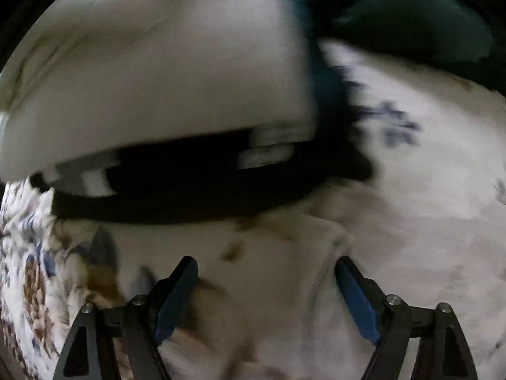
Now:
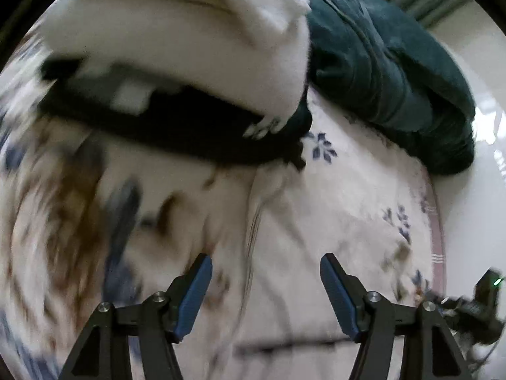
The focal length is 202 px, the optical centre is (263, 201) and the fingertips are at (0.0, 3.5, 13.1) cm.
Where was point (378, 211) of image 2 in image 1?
[490, 192]
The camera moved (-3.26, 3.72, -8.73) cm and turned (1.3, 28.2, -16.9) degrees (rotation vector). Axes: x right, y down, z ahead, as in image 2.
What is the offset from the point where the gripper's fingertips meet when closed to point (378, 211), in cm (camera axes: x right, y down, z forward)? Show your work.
Same point in image 1: (490, 192)
Lens distortion: too large to triangulate
Depth ≈ 28.2 cm
Right of the camera ≈ 18.0 cm
Down from the camera ≈ 1.6 cm
Offset = (right, down, depth) − fingertips = (18.0, 1.6, 28.2) − (0.0, 3.5, 13.1) = (18.0, -1.9, 15.1) cm
Would the fingertips close on that exact spot? no
